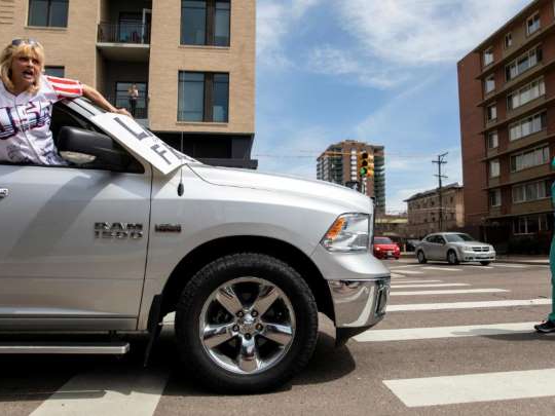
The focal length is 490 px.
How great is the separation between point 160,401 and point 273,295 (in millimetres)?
906

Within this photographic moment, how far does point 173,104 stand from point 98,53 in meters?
3.93

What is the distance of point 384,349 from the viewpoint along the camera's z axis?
4133 millimetres

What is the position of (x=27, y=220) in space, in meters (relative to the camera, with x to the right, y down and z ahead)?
(-1.48, 0.07, 2.96)

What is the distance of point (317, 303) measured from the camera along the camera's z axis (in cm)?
333

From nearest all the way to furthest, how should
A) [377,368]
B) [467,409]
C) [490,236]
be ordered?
[467,409]
[377,368]
[490,236]

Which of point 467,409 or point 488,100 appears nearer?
point 467,409

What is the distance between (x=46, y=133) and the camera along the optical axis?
3.22 m

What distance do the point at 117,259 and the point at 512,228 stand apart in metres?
46.3

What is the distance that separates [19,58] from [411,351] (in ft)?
11.9

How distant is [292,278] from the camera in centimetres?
297

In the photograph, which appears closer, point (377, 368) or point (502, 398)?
point (502, 398)

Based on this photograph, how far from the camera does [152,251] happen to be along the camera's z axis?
118 inches

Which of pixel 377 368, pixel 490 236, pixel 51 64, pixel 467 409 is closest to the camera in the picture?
pixel 467 409

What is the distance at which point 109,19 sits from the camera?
2226 cm

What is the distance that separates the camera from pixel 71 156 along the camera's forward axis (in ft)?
10.9

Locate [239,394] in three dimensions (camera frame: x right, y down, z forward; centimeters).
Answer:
(-23, 114, 297)

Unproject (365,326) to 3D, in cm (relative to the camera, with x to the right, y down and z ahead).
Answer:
(56, 76, 309)

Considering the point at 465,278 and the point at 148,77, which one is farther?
the point at 148,77

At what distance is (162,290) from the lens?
9.88ft

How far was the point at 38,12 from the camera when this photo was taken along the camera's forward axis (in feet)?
68.6

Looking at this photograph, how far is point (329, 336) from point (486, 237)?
4277cm

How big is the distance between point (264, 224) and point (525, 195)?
44.1 metres
